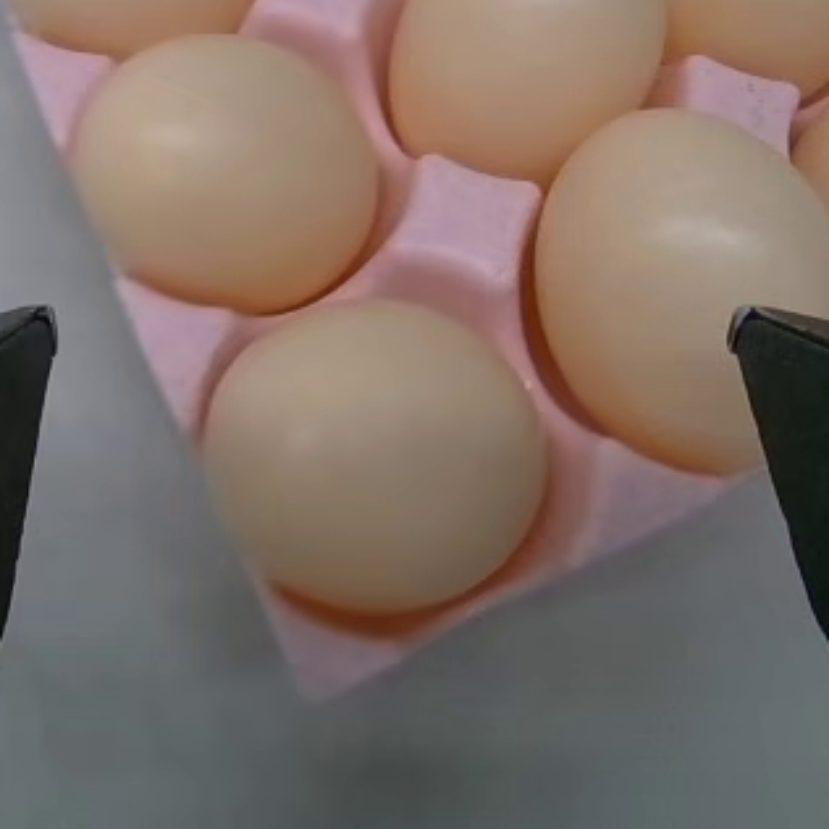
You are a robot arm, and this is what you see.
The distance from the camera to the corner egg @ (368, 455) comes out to 0.12 m.
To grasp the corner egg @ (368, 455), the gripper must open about 0.04 m.
